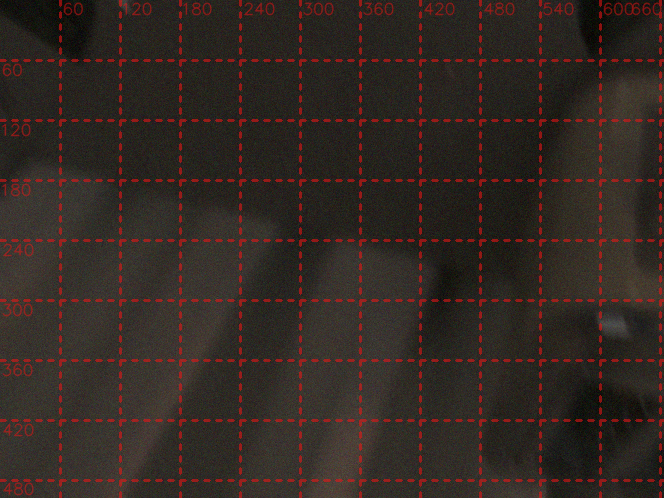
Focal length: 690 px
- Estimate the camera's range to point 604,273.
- About 11.4 inches.
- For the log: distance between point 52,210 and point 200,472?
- About 11.0 inches.
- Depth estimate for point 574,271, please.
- About 11.8 inches.
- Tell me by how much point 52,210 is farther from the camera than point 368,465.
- About 5.2 inches.
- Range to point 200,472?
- About 21.3 inches.
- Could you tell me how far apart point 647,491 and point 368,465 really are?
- About 7.9 inches.
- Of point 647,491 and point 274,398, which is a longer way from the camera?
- Point 274,398.
